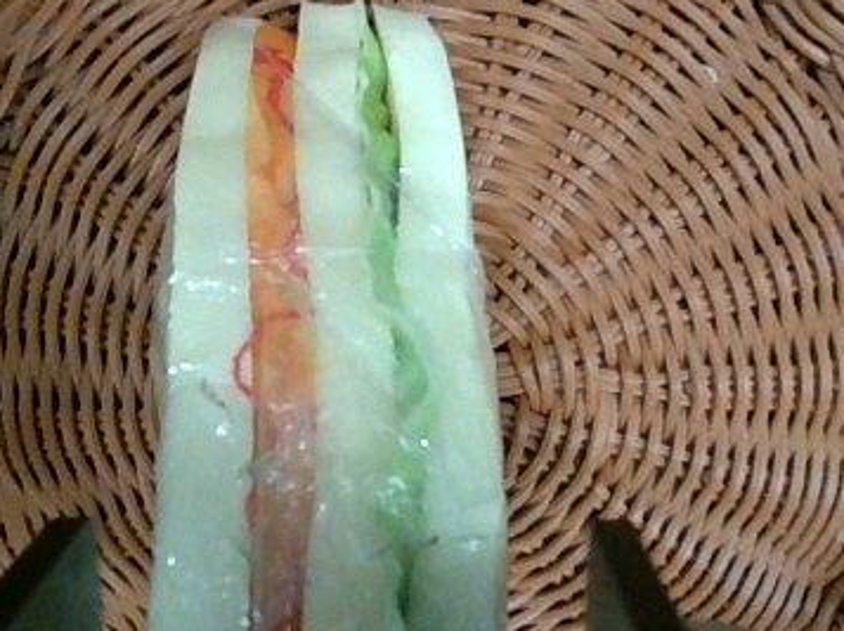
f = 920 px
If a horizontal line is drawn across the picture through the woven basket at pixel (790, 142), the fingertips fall below it.
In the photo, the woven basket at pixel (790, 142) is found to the right of the gripper.
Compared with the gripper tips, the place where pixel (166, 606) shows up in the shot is lower.
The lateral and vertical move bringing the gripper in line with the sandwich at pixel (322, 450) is 0.1 centimetres left and 3.0 centimetres up.
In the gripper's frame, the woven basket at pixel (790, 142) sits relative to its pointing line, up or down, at 6.8 centimetres up.
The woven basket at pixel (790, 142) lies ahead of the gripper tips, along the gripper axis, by 4.7 centimetres.
